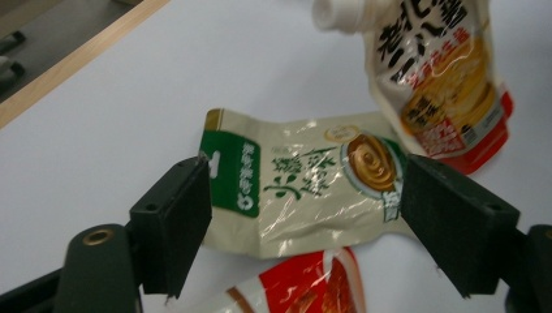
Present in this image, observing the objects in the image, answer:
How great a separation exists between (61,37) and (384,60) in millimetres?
2029

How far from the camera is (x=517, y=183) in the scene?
0.666 ft

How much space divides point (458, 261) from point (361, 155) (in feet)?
0.465

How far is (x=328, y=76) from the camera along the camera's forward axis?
289 millimetres

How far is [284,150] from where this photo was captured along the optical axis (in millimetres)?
240

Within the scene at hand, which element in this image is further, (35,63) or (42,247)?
(35,63)

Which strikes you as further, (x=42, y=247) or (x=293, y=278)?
(x=42, y=247)

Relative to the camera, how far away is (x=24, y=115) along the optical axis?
0.323 metres

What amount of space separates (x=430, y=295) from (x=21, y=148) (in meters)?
0.394

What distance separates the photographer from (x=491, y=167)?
212 mm

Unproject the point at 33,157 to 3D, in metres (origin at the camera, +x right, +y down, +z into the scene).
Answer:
(-0.247, 0.001, 0.285)

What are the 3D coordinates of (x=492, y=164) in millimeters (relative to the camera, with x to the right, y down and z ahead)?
(166, 7, 213)

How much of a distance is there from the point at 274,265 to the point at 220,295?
0.040 metres

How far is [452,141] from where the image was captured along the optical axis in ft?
0.589

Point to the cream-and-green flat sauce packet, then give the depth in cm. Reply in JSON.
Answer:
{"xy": [306, 189], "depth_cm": 20.8}

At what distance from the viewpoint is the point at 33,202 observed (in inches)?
10.01

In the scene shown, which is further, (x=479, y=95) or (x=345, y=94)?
(x=345, y=94)

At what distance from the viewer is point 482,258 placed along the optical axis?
0.066 metres
